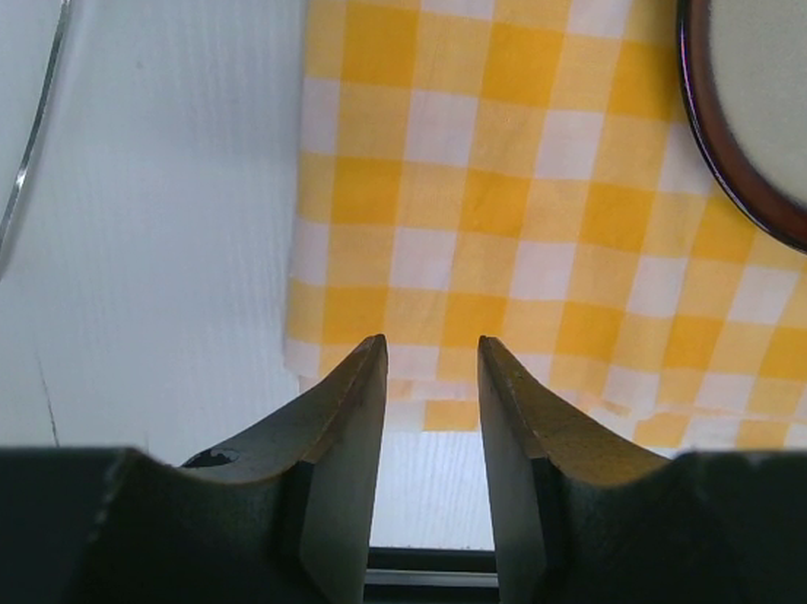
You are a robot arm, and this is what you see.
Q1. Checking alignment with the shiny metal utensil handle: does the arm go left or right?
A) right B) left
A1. B

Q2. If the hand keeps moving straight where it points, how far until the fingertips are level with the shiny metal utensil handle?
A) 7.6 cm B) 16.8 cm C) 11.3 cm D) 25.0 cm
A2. A

